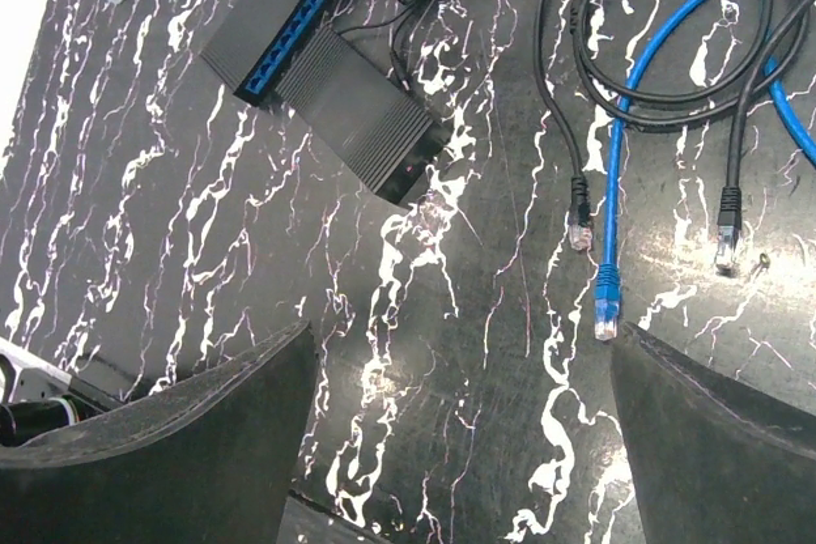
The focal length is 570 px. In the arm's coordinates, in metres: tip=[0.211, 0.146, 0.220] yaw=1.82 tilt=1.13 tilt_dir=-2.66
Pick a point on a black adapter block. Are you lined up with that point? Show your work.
Black adapter block: pixel (365, 119)
Spot straight below the gripper: (610, 352)
Error right in the picture ≈ -0.157 m
Error up in the picture ≈ 0.167 m
Picture right, in the arm's axes = (cos(yaw), sin(yaw)) = (cos(1.82), sin(1.82)) = (-0.247, 0.969)
Picture up, in the arm's axes = (-sin(yaw), cos(yaw)) = (-0.969, -0.247)
Move = error right · picture right + error up · picture up = -0.157 · (-0.247, 0.969) + 0.167 · (-0.969, -0.247) = (-0.123, -0.193) m
Goal = tip + move = (0.211, 0.146) + (-0.123, -0.193) = (0.088, -0.047) m
Distance to move = √((-0.123)² + (-0.193)²) = 0.229 m
Lined up (within 0.02 m)? 0.229 ≥ 0.02, so no
